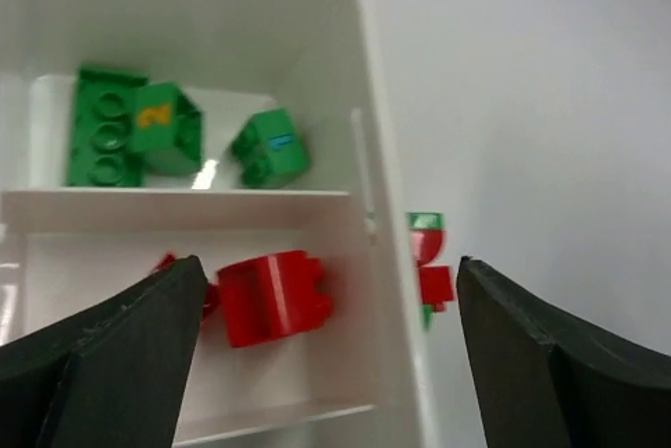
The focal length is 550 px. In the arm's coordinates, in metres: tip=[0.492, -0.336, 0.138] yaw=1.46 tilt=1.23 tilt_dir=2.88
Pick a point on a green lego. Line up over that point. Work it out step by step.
Green lego: at (167, 134)
Spot straight below the gripper: (261, 310)
Offset right in the image ≈ -0.042 m
Offset up in the image ≈ 0.074 m
Image right, in the arm's axes = (cos(yaw), sin(yaw)) = (cos(1.46), sin(1.46)) = (0.111, 0.994)
Image up, in the arm's axes = (-sin(yaw), cos(yaw)) = (-0.994, 0.111)
Move = offset right × image right + offset up × image up = -0.042 × (0.111, 0.994) + 0.074 × (-0.994, 0.111) = (-0.078, -0.034) m
Goal = tip + move = (0.492, -0.336) + (-0.078, -0.034) = (0.414, -0.370) m
Distance to move = √((-0.078)² + (-0.034)²) = 0.085 m
Lined up already (within 0.02 m)? 0.085 ≥ 0.02, so no
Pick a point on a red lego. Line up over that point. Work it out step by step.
Red lego: at (271, 301)
Spot straight below the gripper: (261, 310)
Offset right in the image ≈ 0.003 m
Offset up in the image ≈ 0.003 m
Image right, in the arm's axes = (cos(yaw), sin(yaw)) = (cos(1.46), sin(1.46)) = (0.111, 0.994)
Image up, in the arm's axes = (-sin(yaw), cos(yaw)) = (-0.994, 0.111)
Move = offset right × image right + offset up × image up = 0.003 × (0.111, 0.994) + 0.003 × (-0.994, 0.111) = (-0.003, 0.003) m
Goal = tip + move = (0.492, -0.336) + (-0.003, 0.003) = (0.489, -0.333) m
Distance to move = √((-0.003)² + 0.003²) = 0.004 m
Lined up already (within 0.02 m)? 0.004 < 0.02, so yes
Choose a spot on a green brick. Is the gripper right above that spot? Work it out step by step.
Green brick: at (102, 162)
Spot straight below the gripper: (261, 310)
Offset right in the image ≈ -0.066 m
Offset up in the image ≈ 0.064 m
Image right, in the arm's axes = (cos(yaw), sin(yaw)) = (cos(1.46), sin(1.46)) = (0.111, 0.994)
Image up, in the arm's axes = (-sin(yaw), cos(yaw)) = (-0.994, 0.111)
Move = offset right × image right + offset up × image up = -0.066 × (0.111, 0.994) + 0.064 × (-0.994, 0.111) = (-0.071, -0.059) m
Goal = tip + move = (0.492, -0.336) + (-0.071, -0.059) = (0.421, -0.395) m
Distance to move = √((-0.071)² + (-0.059)²) = 0.092 m
Lined up (within 0.02 m)? 0.092 ≥ 0.02, so no
